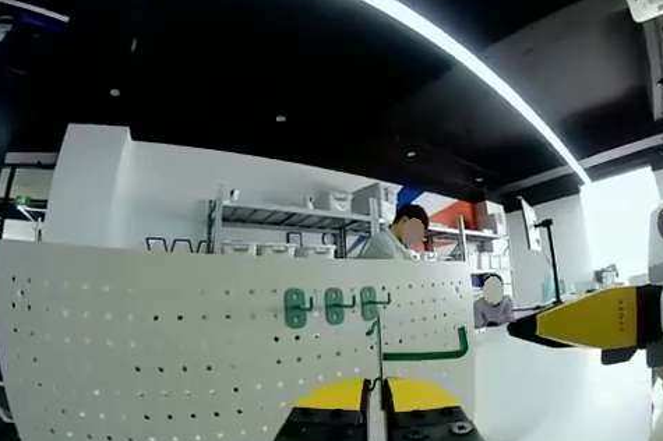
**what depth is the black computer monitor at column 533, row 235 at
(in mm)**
1942mm.

